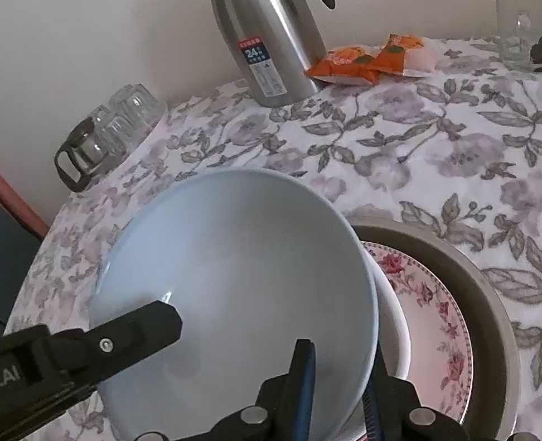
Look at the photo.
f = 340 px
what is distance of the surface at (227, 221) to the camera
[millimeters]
It's roughly 147 mm from the lens.

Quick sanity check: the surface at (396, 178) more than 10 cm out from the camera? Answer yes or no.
Yes.

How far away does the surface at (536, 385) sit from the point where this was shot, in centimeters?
Its depth is about 14.6 cm.

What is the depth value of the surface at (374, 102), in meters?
Looks like 0.395 m.

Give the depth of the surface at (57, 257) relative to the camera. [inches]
The camera is 22.1 in from the surface at (57, 257).

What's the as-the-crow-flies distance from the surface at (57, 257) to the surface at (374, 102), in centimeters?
Best guess: 59.6 cm.

